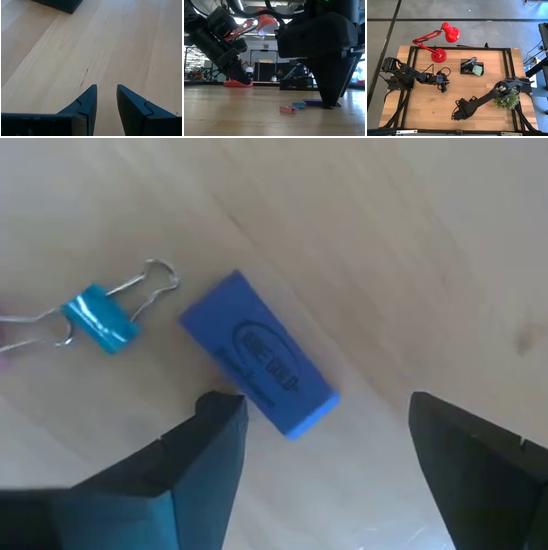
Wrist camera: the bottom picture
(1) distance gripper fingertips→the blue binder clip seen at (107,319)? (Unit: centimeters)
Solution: around 6.5 centimeters
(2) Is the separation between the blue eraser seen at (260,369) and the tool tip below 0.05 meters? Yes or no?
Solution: yes
